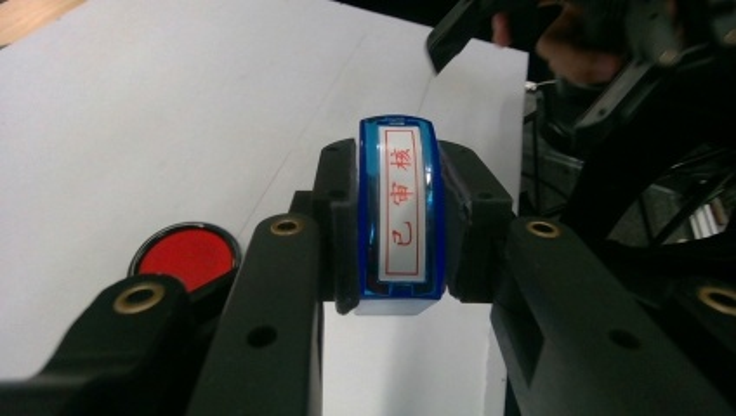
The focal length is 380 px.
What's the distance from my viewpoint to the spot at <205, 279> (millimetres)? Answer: The spot at <205, 279> sits about 236 millimetres away.
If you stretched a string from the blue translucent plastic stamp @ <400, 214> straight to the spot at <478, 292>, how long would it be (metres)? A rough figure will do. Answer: Best guess: 0.03 metres.
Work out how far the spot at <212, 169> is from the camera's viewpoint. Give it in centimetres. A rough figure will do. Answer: It's about 30 centimetres away.
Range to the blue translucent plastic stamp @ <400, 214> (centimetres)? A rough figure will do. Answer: 10 centimetres or so.
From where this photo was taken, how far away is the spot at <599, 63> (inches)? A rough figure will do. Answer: Roughly 9 inches from the viewpoint.
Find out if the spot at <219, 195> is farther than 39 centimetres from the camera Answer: No
